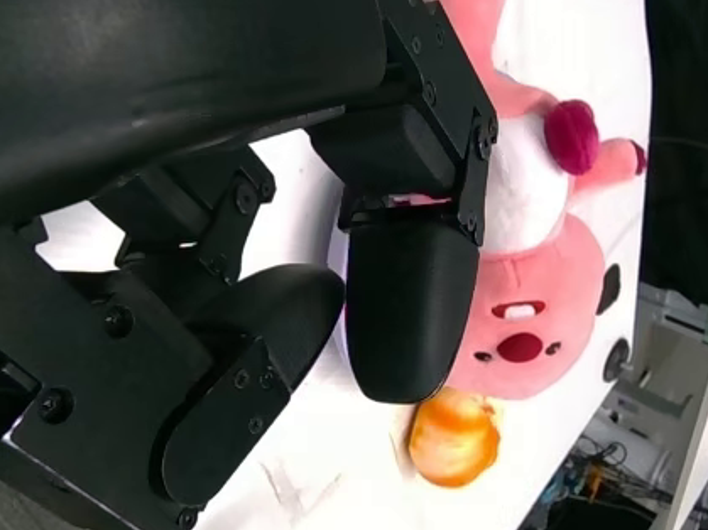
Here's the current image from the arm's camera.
Prompt: how far away is the surface at (x=651, y=490) from the camera in this shot
Report lengths in cm. Number only.
Response: 257.5

Prompt: What's the distance from my viewpoint to the surface at (x=421, y=120), in cm? Number only.
Response: 12.9

Prompt: The surface at (x=76, y=230) — depth, in cm? Number only.
Response: 24.6

Prompt: What is the direct line distance between the surface at (x=609, y=309) and the doll at pixel (x=524, y=316), in cm? Number only.
Response: 44.1

Prompt: As seen in the photo, which lies farther from the camera: the surface at (x=609, y=309) or the doll at pixel (x=524, y=316)?
Response: surface at (x=609, y=309)

Prompt: Does the camera see the surface at (x=48, y=443) from a shorter distance than the surface at (x=424, y=178)? Reply YES or NO.
Response: YES

Prompt: How far apart are the surface at (x=651, y=490) and the surface at (x=445, y=262) in real space, point to point, in cm? Number only.
Response: 284.0

Prompt: Estimate the true distance between the surface at (x=76, y=230) and the surface at (x=424, y=178). Report lengths in cm. Number only.
Response: 15.9

